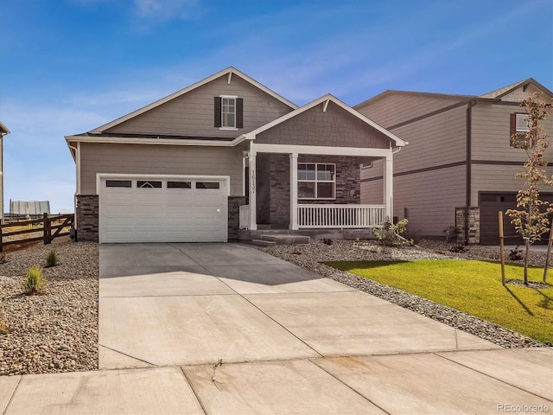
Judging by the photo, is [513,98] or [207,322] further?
[513,98]

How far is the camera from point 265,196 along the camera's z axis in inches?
821

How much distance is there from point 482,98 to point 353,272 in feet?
41.1

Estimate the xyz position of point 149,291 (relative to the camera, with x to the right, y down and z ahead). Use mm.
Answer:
(-2338, 1556, 9375)

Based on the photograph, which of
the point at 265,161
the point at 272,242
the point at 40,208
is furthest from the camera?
the point at 40,208

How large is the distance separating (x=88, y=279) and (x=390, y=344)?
662 cm

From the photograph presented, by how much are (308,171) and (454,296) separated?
12.1 metres

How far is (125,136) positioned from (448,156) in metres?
13.7

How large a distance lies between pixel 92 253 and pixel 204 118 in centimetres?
799

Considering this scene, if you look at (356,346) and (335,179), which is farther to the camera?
(335,179)

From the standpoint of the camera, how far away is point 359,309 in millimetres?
8547

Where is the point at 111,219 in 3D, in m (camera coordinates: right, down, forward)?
(-6.12, 0.43, 18.77)

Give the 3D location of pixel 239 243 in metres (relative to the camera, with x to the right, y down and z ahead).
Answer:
(-1.38, 1.35, 19.06)

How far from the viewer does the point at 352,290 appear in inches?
400

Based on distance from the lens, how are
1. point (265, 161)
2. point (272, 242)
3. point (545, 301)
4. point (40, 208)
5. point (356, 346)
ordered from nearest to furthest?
1. point (356, 346)
2. point (545, 301)
3. point (272, 242)
4. point (265, 161)
5. point (40, 208)

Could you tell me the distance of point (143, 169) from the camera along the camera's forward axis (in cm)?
1911

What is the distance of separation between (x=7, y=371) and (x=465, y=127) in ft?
65.4

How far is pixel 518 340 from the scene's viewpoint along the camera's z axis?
23.3ft

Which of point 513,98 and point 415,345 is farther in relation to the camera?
point 513,98

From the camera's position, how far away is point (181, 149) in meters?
19.5

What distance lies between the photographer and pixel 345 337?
6.86 m

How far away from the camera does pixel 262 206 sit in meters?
21.1

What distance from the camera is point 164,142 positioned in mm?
18922
